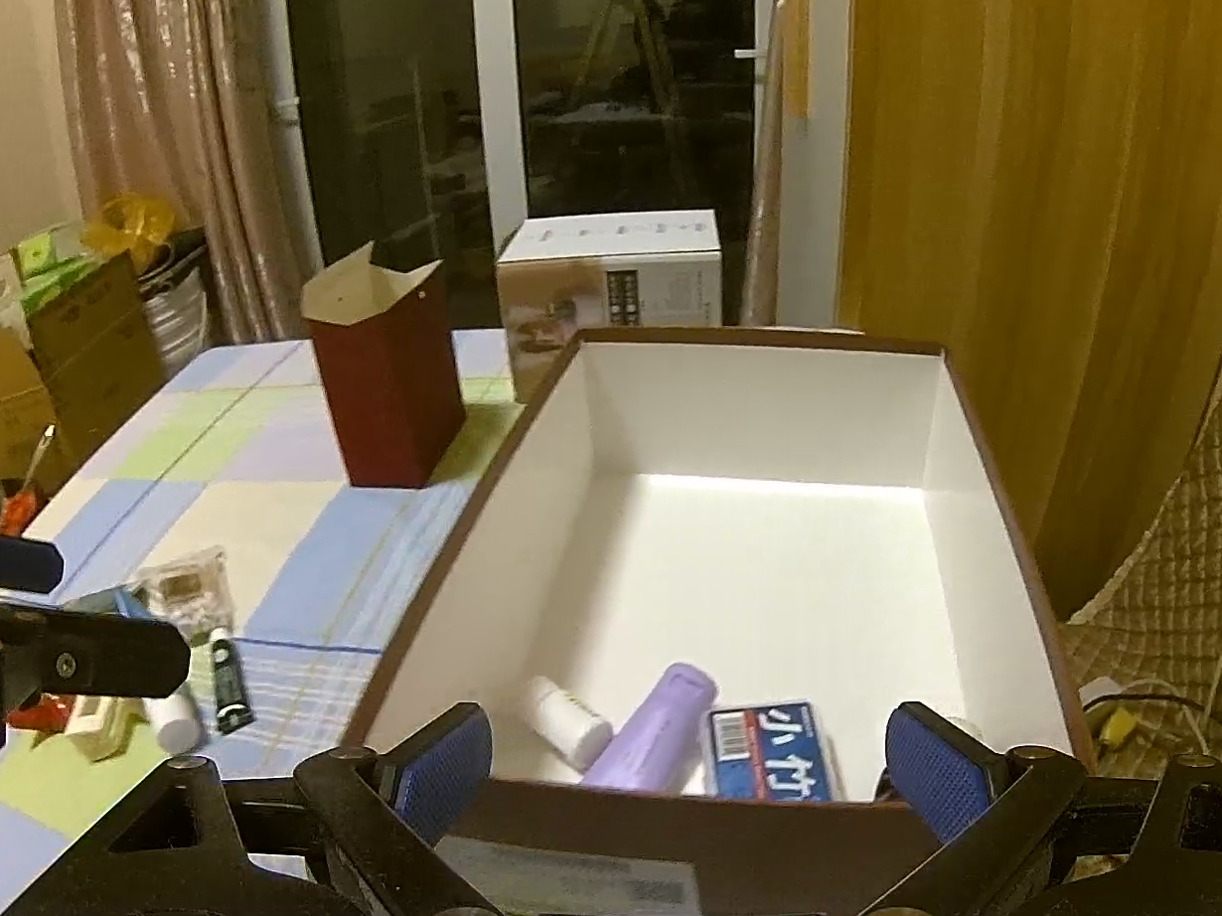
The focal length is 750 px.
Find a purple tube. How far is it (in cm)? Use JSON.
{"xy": [655, 727], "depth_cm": 34.1}
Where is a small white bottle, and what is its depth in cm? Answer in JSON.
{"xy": [570, 722], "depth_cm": 33.9}
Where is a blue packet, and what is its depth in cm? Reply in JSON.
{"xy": [774, 752], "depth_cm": 31.6}
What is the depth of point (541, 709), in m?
0.35
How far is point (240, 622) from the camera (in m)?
0.43
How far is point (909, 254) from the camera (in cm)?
69.5
